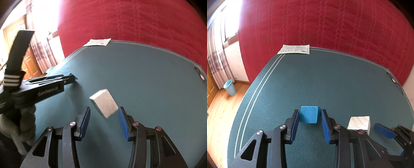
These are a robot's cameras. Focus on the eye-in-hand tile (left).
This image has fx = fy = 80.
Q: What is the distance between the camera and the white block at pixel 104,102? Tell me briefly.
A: From the lens, the white block at pixel 104,102 is about 131 mm away.
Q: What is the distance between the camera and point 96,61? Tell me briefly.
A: From the lens, point 96,61 is about 265 mm away.
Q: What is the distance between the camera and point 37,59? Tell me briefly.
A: From the lens, point 37,59 is about 1423 mm away.
